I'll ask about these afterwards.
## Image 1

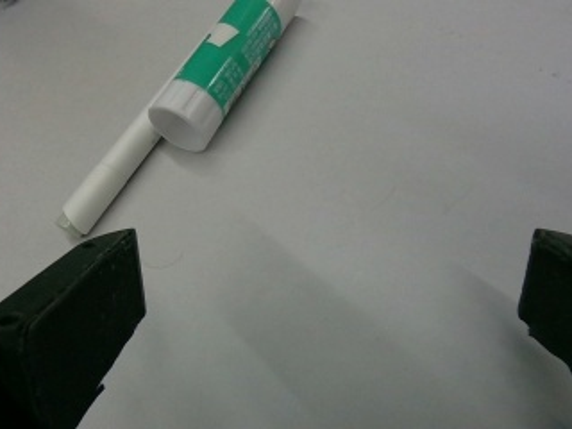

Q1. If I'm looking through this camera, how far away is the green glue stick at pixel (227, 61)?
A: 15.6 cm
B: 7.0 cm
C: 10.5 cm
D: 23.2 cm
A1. A

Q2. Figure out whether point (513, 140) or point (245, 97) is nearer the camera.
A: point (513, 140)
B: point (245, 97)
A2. A

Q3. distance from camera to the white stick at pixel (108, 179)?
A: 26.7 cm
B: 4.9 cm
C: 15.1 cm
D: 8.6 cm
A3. C

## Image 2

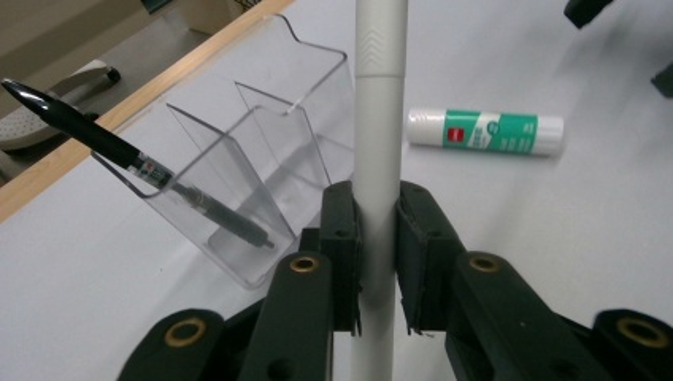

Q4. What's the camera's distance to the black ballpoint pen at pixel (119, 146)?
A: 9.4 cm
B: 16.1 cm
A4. B

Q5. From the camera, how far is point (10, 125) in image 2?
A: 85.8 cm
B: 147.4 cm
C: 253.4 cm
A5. B

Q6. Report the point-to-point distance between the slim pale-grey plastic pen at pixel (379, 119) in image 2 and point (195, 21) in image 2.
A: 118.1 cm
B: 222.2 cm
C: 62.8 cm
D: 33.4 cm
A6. B

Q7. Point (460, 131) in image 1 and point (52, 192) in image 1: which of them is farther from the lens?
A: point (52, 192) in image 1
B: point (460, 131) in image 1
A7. A

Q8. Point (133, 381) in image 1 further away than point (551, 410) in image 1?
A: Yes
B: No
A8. A

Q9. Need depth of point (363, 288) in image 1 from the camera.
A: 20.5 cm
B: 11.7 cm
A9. B

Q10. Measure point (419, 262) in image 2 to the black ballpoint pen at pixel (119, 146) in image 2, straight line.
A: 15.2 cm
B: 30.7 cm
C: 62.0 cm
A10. A

